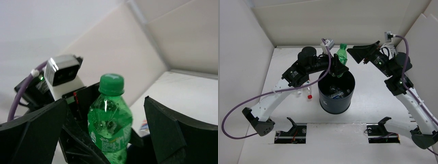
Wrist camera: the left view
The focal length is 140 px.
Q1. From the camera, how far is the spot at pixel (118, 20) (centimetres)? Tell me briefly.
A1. The camera is separated from the spot at pixel (118, 20) by 82.1 cm.

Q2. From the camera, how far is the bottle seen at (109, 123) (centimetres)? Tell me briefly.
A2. The camera is separated from the bottle seen at (109, 123) by 16.7 cm.

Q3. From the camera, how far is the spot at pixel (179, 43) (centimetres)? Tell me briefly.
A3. The camera is separated from the spot at pixel (179, 43) by 75.5 cm.

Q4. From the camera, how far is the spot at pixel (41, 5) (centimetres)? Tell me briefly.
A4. The camera is separated from the spot at pixel (41, 5) by 68.4 cm.

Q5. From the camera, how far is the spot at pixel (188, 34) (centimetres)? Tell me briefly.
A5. The camera is separated from the spot at pixel (188, 34) by 66.8 cm.

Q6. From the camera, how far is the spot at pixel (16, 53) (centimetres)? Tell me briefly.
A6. The camera is separated from the spot at pixel (16, 53) by 68.0 cm.

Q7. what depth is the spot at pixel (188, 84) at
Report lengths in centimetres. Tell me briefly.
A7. The estimated depth of the spot at pixel (188, 84) from the camera is 74.6 cm.

